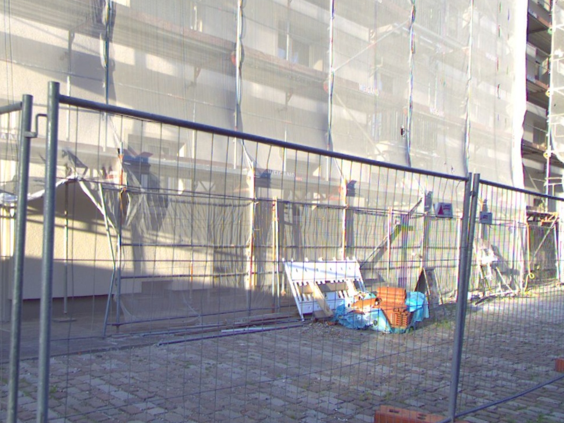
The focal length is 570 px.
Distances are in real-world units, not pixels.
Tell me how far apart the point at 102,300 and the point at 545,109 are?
2064cm

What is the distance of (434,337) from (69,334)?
536 centimetres

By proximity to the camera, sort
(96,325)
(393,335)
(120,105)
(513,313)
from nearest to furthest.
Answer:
1. (120,105)
2. (96,325)
3. (393,335)
4. (513,313)

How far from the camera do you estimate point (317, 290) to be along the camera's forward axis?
10.1 metres

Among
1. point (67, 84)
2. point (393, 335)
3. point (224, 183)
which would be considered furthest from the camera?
point (224, 183)

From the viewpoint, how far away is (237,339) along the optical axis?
7.75 m

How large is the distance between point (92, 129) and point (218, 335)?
389 centimetres

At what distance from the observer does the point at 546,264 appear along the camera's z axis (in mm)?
24581

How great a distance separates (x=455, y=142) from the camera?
18.9m

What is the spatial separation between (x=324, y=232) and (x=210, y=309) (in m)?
4.49

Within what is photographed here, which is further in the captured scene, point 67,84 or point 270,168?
point 270,168

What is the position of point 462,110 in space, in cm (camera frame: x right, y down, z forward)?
(453, -246, 1603)

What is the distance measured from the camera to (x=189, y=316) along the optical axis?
876 cm

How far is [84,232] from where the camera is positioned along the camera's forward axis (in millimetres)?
8966

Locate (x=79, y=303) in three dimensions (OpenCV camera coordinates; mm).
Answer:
(-3319, 1448, 8981)

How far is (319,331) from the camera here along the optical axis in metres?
8.79

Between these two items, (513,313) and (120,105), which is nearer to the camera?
(120,105)

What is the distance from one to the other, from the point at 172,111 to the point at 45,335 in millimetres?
5614

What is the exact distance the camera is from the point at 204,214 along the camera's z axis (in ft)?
36.2

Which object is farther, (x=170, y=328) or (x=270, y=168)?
(x=270, y=168)

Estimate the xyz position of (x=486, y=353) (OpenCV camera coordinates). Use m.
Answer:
(2.67, 1.83, 8.11)

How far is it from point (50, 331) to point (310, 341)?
3.56 m

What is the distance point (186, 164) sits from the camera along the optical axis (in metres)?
8.59
